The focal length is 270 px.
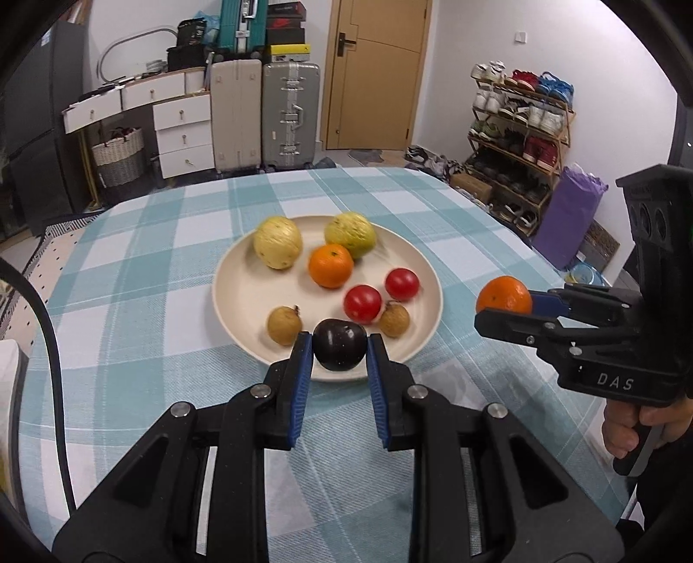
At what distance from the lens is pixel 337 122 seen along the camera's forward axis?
2202mm

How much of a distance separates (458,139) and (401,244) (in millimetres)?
2392

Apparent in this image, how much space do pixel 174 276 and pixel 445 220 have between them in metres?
0.44

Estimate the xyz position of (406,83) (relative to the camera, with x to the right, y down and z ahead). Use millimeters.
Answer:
(668, -1880, 2123)

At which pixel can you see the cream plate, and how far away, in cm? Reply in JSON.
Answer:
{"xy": [243, 277], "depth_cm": 28.1}

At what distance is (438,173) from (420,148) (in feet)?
1.64

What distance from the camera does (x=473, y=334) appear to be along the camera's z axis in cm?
26.3

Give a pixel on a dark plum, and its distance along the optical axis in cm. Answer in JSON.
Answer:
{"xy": [339, 350], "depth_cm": 12.3}

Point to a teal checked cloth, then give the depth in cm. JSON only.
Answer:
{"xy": [143, 260], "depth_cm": 28.9}

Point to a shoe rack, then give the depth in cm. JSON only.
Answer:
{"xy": [528, 131], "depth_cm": 133.6}

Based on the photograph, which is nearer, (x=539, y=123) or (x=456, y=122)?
(x=539, y=123)

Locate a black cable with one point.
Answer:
(53, 346)

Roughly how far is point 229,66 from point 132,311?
1664 mm

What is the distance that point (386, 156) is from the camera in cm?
239.5

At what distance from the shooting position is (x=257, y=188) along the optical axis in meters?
0.47

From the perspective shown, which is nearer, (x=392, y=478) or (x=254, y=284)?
(x=392, y=478)

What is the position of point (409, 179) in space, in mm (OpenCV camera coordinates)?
(166, -218, 589)

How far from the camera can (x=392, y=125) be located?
240.8 cm

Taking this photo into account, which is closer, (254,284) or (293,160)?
(254,284)

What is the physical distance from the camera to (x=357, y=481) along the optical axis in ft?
0.48

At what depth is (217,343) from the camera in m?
0.22

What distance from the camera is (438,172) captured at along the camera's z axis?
212.3 cm
